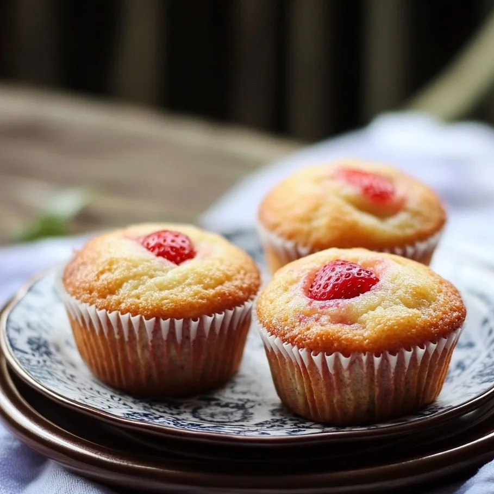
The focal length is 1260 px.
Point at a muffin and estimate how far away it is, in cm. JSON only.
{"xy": [357, 335], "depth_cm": 42.1}
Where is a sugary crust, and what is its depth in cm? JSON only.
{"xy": [367, 313], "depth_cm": 42.5}
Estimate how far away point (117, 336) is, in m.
0.456
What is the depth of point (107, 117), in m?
0.830
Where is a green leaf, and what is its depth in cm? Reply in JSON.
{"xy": [56, 214], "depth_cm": 67.2}
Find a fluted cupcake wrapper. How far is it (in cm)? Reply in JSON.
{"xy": [357, 379], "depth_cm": 42.8}
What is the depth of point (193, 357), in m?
0.459
